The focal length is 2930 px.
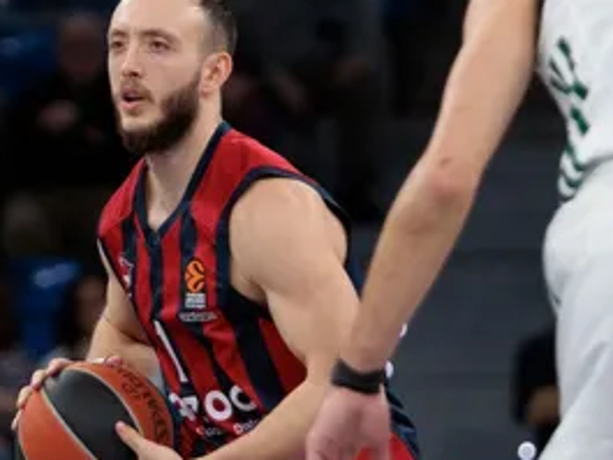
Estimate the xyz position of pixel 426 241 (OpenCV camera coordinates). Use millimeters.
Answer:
(182, 18, 4442)

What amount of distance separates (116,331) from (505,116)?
1747 millimetres

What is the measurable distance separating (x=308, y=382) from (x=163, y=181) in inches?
23.1

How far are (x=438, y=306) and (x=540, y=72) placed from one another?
25.0ft

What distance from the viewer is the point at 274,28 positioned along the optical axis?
1256 cm

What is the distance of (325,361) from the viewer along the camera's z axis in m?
5.49

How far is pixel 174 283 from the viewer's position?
5739 millimetres

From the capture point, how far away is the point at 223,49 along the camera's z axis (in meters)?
5.86

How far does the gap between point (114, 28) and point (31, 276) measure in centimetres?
626

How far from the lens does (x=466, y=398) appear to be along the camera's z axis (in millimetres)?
11771

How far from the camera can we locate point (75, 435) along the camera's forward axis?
5529mm

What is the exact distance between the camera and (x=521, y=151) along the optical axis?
12.9 meters

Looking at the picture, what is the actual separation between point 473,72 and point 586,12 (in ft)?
0.72

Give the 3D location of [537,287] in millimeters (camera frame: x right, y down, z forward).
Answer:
(973, 244, 12303)

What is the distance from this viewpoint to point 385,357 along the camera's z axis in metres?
4.55

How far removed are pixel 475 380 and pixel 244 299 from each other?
20.5ft

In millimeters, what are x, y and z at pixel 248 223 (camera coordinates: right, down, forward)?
(-112, -13, 5692)

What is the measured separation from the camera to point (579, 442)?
4.43 m
